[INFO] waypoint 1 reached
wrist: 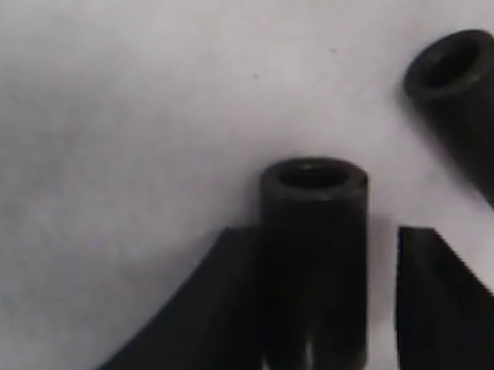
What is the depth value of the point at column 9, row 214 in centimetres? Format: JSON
{"result_cm": 10.7}
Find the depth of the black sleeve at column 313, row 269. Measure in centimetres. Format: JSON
{"result_cm": 10.5}
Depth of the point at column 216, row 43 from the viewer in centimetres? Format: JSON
{"result_cm": 10.9}
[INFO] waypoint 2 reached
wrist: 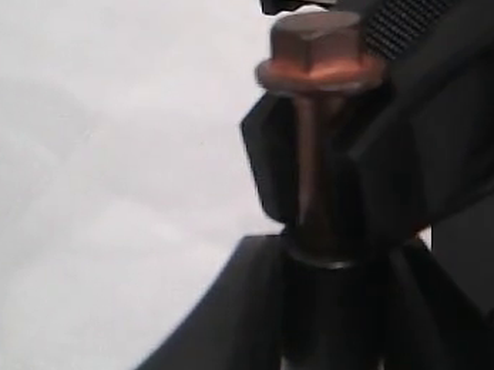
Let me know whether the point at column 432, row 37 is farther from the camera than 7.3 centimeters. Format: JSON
{"result": true}
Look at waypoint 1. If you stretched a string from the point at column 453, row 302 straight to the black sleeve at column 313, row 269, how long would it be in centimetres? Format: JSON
{"result_cm": 2.2}
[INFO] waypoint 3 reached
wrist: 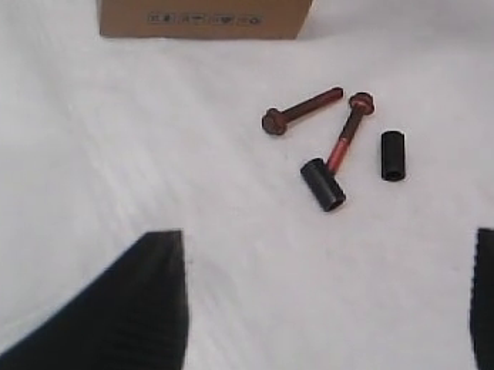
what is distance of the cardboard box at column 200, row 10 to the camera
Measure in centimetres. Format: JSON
{"result_cm": 49.5}
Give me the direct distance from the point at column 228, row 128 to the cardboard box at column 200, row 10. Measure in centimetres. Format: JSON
{"result_cm": 8.7}
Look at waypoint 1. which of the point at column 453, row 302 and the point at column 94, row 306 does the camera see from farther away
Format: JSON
{"result": "point at column 94, row 306"}
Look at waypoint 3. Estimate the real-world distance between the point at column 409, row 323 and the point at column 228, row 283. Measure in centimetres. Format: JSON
{"result_cm": 11.9}
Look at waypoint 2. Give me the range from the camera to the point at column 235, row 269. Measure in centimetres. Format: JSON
{"result_cm": 10.3}
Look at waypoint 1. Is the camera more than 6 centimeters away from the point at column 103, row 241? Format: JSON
{"result": true}
